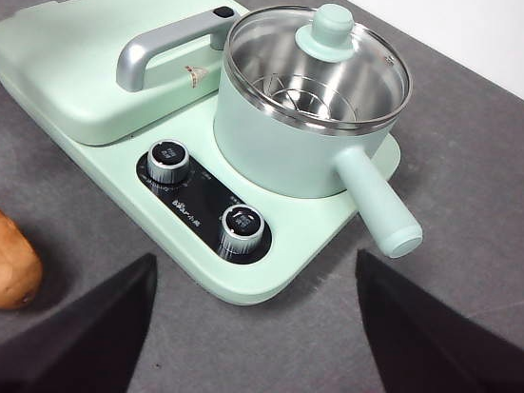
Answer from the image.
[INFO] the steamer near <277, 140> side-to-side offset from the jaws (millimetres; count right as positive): 16
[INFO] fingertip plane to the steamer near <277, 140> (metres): 0.206
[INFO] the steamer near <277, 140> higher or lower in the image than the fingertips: higher
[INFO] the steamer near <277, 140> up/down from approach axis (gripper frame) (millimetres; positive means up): -30
